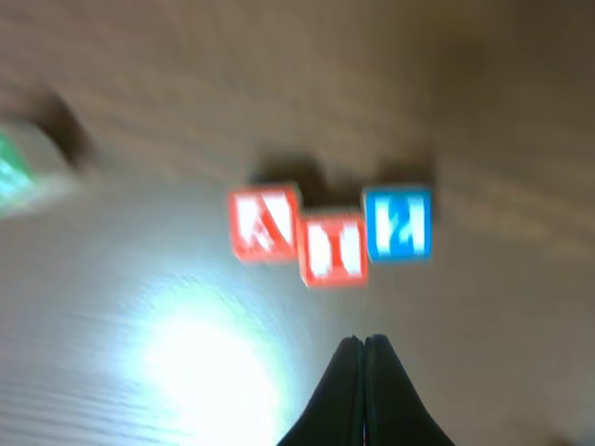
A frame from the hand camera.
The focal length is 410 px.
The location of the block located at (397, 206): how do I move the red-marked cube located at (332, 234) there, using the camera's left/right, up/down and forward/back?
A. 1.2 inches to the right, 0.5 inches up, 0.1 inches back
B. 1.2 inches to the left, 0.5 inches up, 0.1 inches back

A

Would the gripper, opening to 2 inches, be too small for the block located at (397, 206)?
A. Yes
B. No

B

